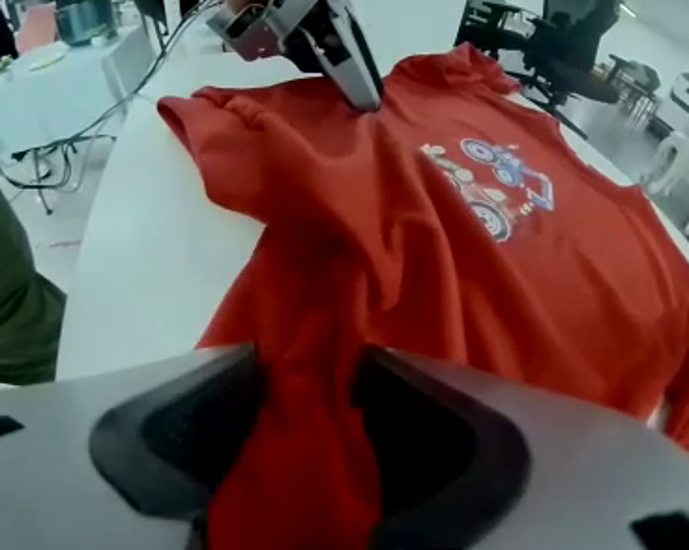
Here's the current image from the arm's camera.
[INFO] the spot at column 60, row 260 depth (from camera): 823 mm
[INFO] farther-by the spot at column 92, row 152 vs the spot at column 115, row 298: 941 mm
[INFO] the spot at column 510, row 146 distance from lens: 264 mm
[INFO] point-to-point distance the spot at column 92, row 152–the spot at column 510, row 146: 1780 mm
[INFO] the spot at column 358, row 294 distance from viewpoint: 132 mm
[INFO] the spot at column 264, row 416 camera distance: 119 mm
